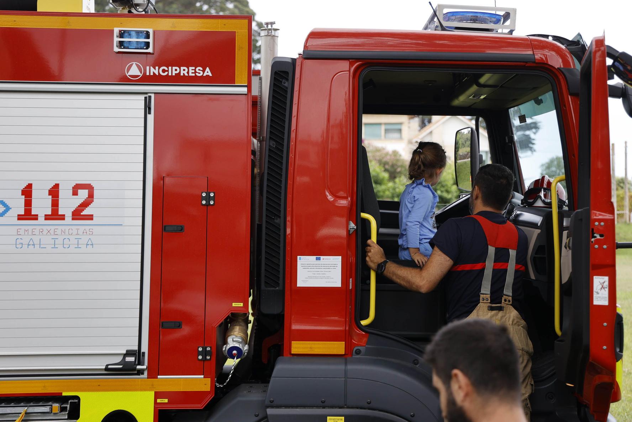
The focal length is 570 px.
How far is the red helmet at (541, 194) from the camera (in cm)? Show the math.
Endpoints: (521, 200), (566, 201)
Physical size ≈ 29.1 cm
Size in pixels = √((566 - 521)² + (201 - 200)²) = 45 px
Depth = focal length · physical size / size in pixels = 570 · 29.1 / 45 = 368.6 cm
